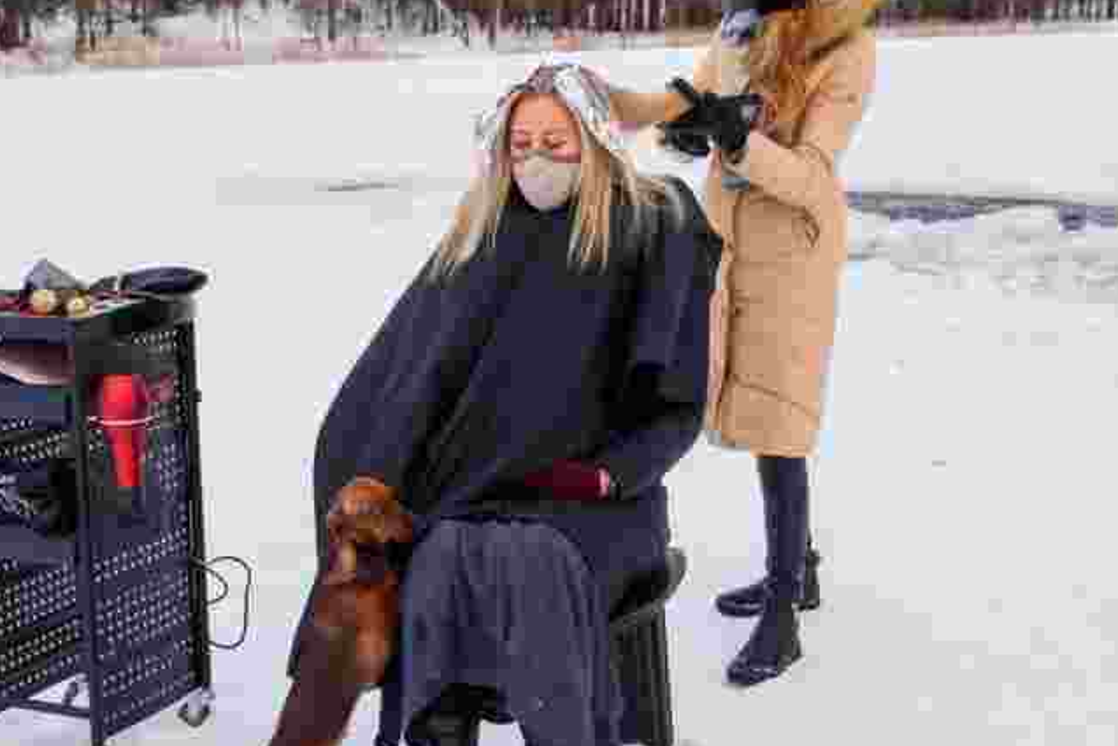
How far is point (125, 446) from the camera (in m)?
2.814
